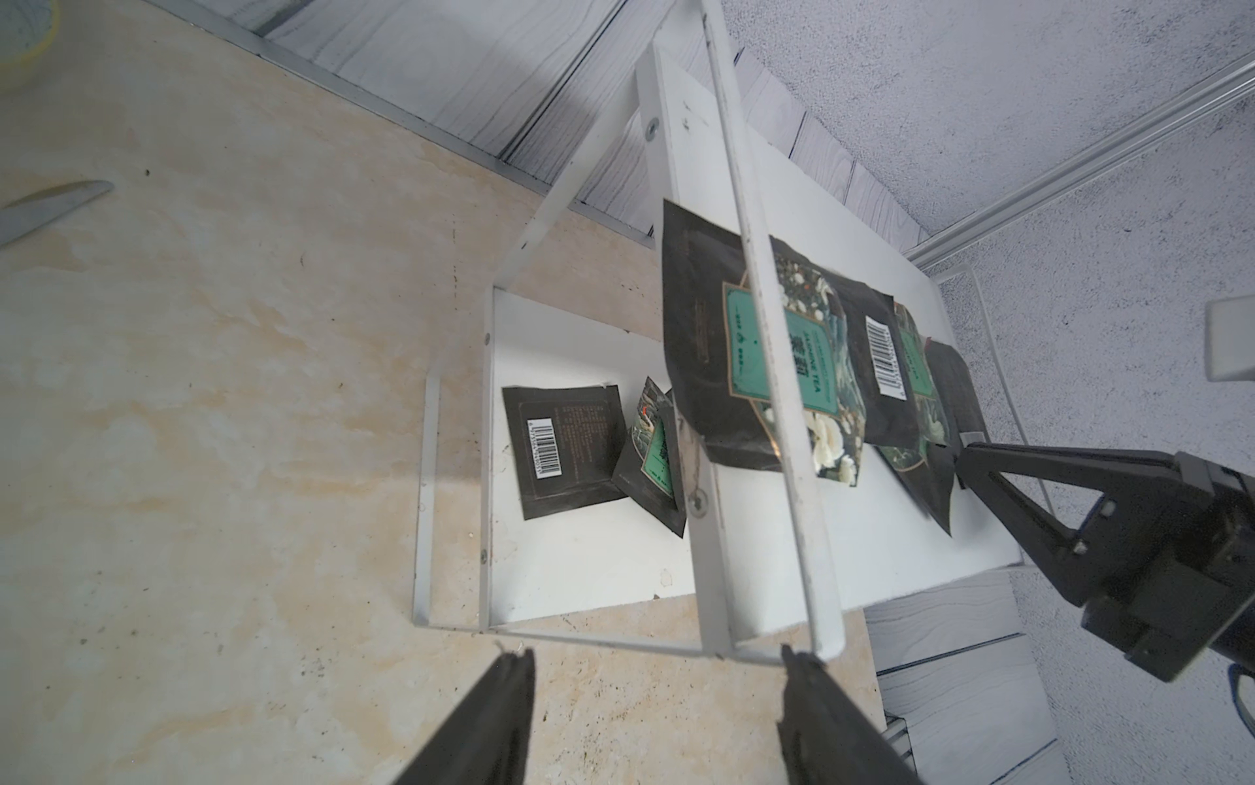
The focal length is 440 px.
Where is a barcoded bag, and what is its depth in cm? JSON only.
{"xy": [568, 432], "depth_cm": 29.3}
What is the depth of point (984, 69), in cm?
50.2
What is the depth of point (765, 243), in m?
0.123
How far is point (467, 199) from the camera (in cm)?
48.6
